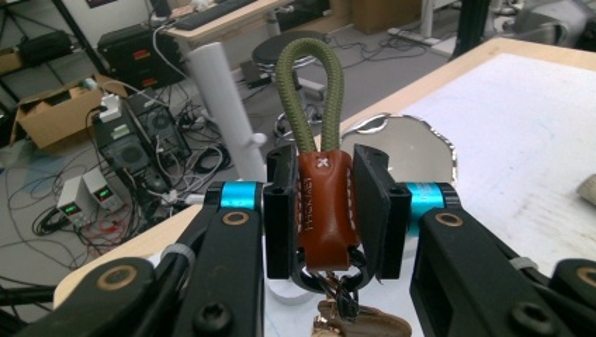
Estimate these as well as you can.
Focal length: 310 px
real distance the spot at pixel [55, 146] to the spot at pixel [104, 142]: 1.34 metres
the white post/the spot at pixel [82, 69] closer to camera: The white post
